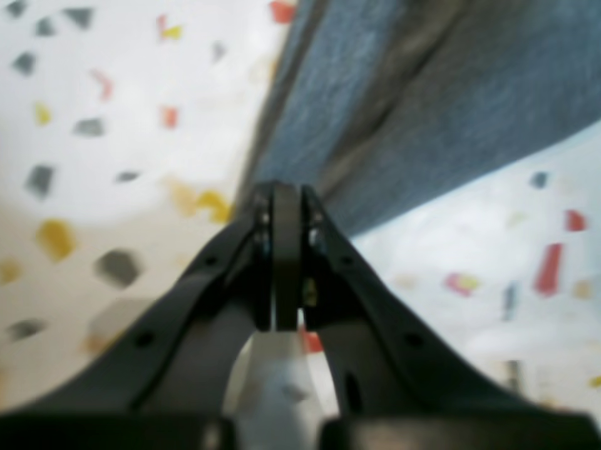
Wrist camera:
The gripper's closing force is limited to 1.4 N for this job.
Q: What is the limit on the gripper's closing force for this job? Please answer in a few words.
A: 1.4 N
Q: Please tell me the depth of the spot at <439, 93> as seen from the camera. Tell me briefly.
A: Somewhere near 4.8 in.
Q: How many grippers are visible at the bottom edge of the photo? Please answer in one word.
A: One
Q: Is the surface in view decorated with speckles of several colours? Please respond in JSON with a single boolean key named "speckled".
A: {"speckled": true}
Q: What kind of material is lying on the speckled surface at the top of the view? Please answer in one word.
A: Fabric
